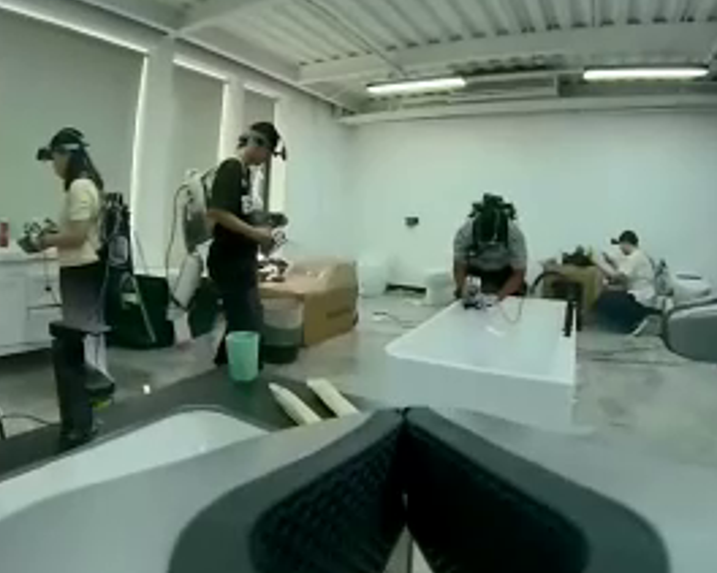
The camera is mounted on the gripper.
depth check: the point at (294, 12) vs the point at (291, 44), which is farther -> The point at (291, 44) lies farther out.
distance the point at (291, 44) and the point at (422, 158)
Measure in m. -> 2.25 m or so.
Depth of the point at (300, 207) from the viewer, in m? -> About 5.21 m.
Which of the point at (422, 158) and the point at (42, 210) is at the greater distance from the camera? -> The point at (422, 158) is the more distant one.
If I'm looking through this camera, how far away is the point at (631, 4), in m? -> 2.41 m, roughly.
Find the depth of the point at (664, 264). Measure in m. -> 3.49 m from the camera.
